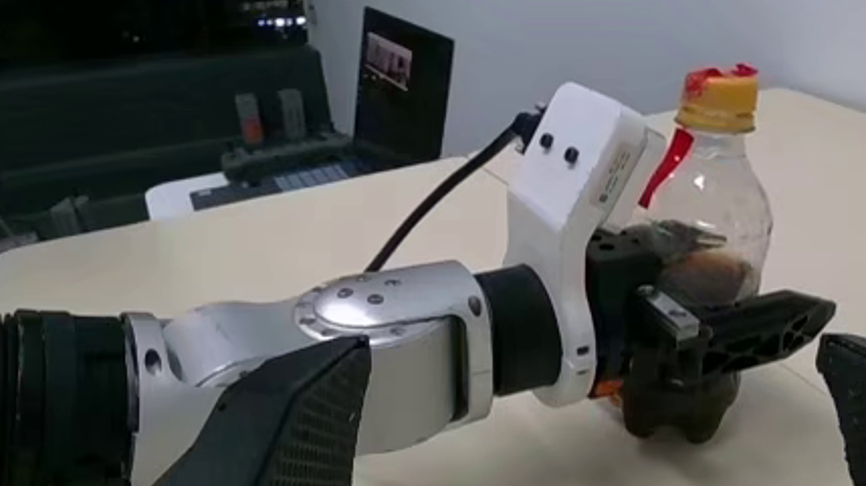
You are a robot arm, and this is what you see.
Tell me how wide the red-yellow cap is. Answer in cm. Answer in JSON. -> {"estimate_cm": 2.9}
